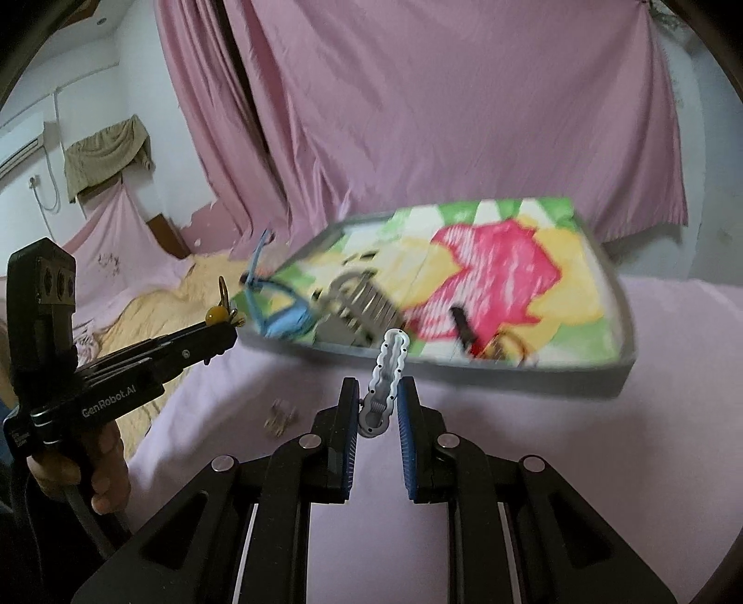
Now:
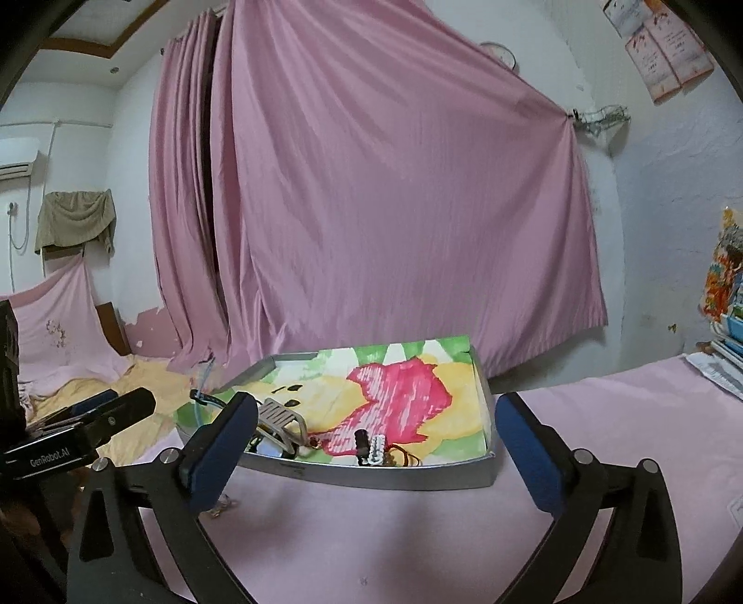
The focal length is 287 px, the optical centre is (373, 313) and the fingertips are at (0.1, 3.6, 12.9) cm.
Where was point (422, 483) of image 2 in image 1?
[546, 387]
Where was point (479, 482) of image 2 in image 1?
[607, 393]
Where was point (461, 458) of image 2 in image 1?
[586, 357]
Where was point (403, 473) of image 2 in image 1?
[522, 378]
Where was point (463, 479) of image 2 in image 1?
[592, 388]
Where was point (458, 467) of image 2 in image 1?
[590, 375]
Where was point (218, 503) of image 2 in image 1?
[281, 416]
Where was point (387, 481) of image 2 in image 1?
[502, 384]
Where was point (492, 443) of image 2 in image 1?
[627, 343]
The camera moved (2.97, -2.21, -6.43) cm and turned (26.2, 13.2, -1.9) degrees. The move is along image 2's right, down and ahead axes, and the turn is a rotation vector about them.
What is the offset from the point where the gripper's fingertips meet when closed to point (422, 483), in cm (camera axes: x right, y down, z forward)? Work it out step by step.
In image 1: (546, 387)
Lens distortion: too large to triangulate
Depth ≈ 19.2 cm
Right of the camera ≈ 3.8 cm
Down from the camera ≈ 13.3 cm
Offset = (right, down, depth) − fingertips = (3.8, 13.3, 19.2) − (0.1, 3.6, 12.9) = (3.7, 9.7, 6.3) cm
Between the fingers? no
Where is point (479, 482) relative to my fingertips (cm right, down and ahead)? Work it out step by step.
In image 1: (607, 393)
Lens distortion: too large to triangulate
Depth ≈ 18.3 cm
Right of the camera ≈ 8.2 cm
Down from the camera ≈ 13.1 cm
Offset = (right, down, depth) − fingertips = (8.2, 13.1, 18.3) − (0.1, 3.6, 12.9) = (8.1, 9.5, 5.4) cm
Between the fingers? no
